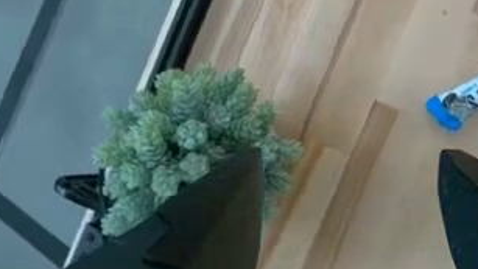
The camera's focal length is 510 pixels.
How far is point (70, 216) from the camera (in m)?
1.55
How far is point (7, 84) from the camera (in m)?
1.72
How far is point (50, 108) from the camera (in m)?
1.64
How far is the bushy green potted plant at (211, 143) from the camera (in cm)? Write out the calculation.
Real span ≈ 12.5 cm
Endpoints: (97, 159), (274, 135)
Span in pixels = √((274 − 97)² + (159 − 135)²) = 179 px
Distance from the camera = focal length × real span / span in pixels = 510 × 12.5 / 179 = 35.6 cm
